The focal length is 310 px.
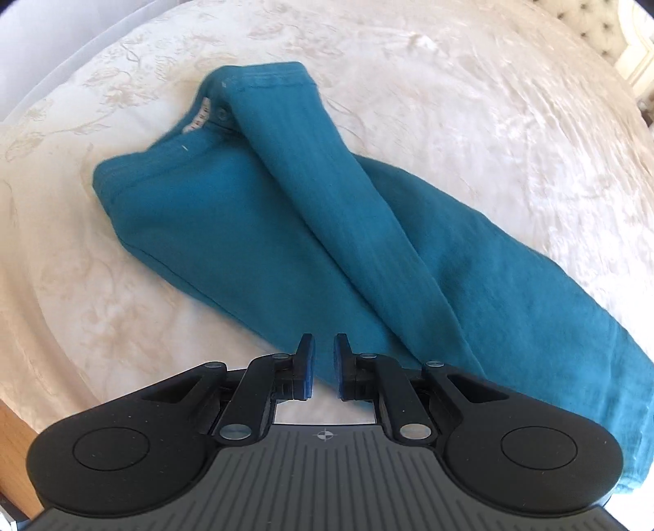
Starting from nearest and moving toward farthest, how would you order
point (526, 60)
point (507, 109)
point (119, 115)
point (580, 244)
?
point (119, 115)
point (580, 244)
point (507, 109)
point (526, 60)

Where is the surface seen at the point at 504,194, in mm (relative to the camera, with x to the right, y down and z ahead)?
(224, -98, 320)

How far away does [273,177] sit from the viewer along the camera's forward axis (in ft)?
0.83

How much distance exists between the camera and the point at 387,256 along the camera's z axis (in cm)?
24.3

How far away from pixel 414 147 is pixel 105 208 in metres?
0.33

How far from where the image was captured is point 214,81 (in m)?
0.24

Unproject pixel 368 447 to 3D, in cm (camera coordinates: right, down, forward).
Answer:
(0.9, 3.6, 5.5)

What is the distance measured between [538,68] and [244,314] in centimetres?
95.7

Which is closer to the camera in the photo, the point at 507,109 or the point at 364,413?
the point at 364,413

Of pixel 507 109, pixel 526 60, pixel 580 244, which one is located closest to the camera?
pixel 580 244

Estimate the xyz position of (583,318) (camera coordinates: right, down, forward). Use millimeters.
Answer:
(311, 54, 261)

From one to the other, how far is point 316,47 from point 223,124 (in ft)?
0.78

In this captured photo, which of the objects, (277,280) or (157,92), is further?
(157,92)

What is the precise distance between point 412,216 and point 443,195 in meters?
0.05

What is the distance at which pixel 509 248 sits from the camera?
0.877ft

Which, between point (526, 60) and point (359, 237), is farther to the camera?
point (526, 60)

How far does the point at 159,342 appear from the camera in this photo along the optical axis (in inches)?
8.28

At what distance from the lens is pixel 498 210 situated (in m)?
0.31

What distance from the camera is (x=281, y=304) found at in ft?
0.75

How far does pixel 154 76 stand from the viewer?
29.8 cm

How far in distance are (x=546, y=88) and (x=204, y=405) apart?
2.861 ft

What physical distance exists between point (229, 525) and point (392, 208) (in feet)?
0.84

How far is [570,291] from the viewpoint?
26.7 centimetres
